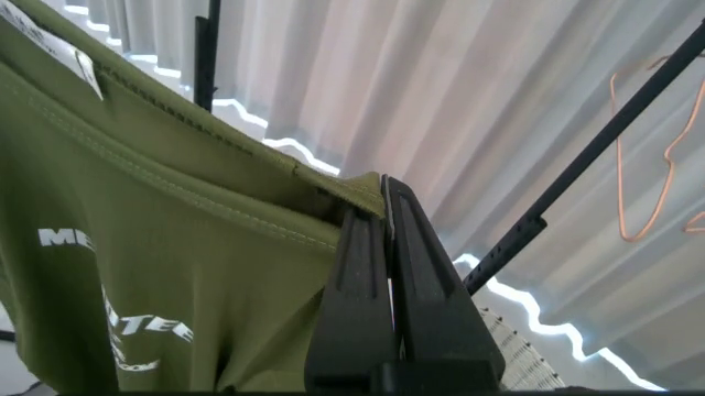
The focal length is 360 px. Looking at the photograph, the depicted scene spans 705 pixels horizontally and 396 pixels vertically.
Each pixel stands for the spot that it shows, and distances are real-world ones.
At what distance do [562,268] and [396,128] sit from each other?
835 mm

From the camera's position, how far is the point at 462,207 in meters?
1.410

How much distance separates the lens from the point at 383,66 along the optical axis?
1.292 meters

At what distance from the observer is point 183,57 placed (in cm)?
173.6

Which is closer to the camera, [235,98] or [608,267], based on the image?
[608,267]

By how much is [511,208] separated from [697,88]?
1.964ft

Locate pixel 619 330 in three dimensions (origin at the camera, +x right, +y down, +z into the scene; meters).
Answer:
(0.999, 0.489, 1.294)

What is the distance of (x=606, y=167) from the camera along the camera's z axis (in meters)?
1.089

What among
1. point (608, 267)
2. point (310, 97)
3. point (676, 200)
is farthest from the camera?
point (310, 97)

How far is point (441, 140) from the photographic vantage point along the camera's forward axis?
52.96 inches

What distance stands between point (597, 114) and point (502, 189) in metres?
0.368

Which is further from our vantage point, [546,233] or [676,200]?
[546,233]

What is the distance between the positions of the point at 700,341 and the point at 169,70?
248.7cm

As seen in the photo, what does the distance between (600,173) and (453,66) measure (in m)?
0.580

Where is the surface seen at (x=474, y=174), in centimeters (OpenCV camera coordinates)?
(46.2, -9.0, 131.6)

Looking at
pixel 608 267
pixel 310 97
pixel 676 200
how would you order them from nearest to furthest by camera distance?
pixel 676 200 < pixel 608 267 < pixel 310 97

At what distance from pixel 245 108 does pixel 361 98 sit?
0.670m

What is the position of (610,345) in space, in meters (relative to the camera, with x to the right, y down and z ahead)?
(1.016, 0.574, 1.360)

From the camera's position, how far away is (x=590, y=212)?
1.180 meters

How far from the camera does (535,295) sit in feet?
4.735

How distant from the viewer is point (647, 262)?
1143 mm

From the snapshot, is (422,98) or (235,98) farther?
(235,98)

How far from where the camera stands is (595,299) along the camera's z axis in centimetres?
129.9
